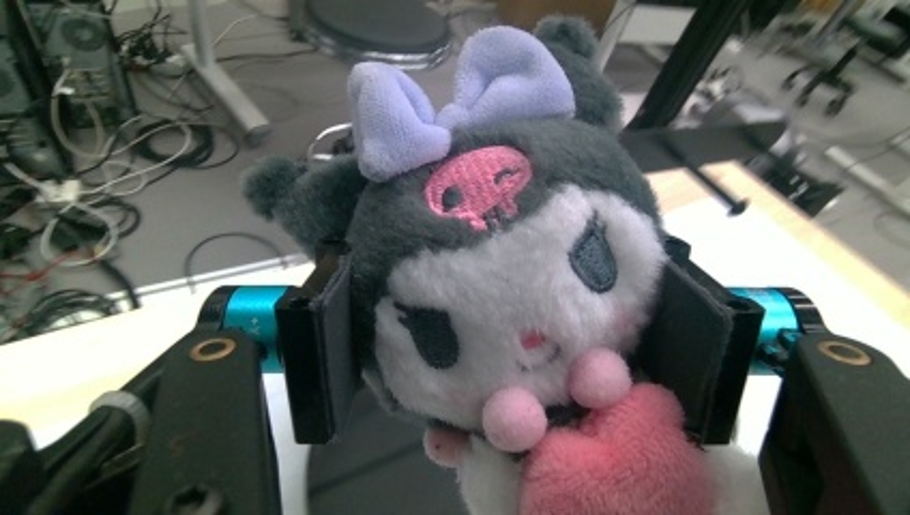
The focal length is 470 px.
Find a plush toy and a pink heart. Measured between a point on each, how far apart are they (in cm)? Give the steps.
Plush toy: pixel (488, 204), depth: about 8.5 cm
Pink heart: pixel (621, 466), depth: about 7.2 cm
Offset in the image plane: about 4.6 cm
Depth offset = 8.5 - 7.2 = 1.3 cm
Distance = sqrt(offset in the image plane^2 + depth offset^2) = sqrt(4.6^2 + 1.3^2) = 4.8 cm
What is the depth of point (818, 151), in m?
2.353
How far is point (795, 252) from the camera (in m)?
0.516
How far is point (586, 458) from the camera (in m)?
0.073
